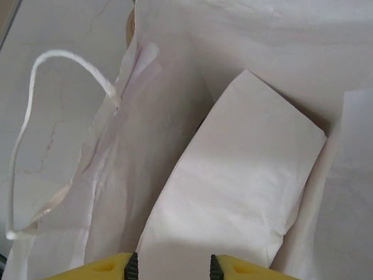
The folded white paper at column 242, row 189, relative to the gripper: left side or right side? Format: JSON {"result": "right"}
How far should the end effector advance along its axis to be level with the folded white paper at column 242, row 189? I need it in cm. Format: JSON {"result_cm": 11.5}
